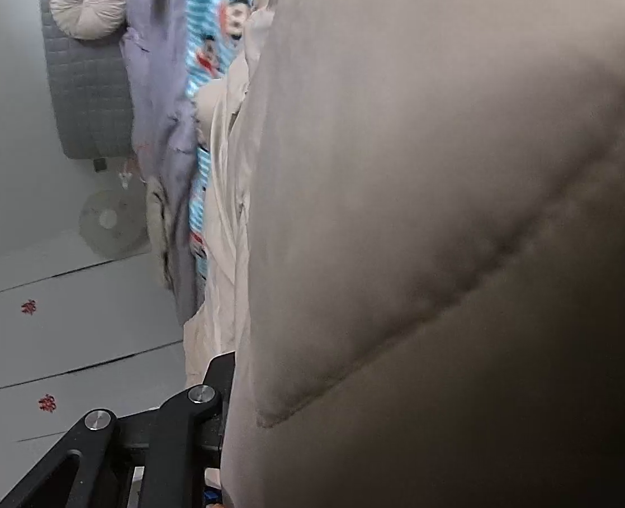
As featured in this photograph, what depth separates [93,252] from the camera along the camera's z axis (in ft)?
6.549

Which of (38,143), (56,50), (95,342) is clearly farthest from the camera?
(95,342)

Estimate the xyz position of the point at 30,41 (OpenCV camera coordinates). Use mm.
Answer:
(-1220, -928, 897)

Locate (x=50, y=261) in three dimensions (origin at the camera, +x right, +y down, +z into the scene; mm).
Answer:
(-1750, 68, 1825)

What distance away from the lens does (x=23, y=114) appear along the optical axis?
113.8cm

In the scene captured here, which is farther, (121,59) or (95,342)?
(95,342)

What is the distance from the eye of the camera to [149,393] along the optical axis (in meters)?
1.741

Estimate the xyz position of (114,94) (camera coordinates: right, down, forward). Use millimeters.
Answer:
(-904, -734, 1274)

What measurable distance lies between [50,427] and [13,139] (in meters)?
1.615

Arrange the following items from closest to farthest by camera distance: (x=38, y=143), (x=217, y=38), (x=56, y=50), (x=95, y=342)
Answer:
(x=217, y=38) → (x=56, y=50) → (x=38, y=143) → (x=95, y=342)

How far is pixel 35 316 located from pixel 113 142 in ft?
4.121

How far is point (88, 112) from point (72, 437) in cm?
174.9

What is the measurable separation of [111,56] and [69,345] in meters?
1.663

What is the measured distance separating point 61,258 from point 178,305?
1366 mm

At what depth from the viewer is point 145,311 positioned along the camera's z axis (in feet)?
6.619

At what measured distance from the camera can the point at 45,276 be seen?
178.8 cm

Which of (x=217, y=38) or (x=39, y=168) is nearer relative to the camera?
(x=217, y=38)

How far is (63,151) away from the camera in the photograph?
4.661 ft

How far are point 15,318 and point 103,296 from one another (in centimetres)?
66.5

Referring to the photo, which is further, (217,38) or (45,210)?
(45,210)

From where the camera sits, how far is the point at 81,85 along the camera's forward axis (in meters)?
1.165

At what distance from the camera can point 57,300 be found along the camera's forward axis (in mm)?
1787

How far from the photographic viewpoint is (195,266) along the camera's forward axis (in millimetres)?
906
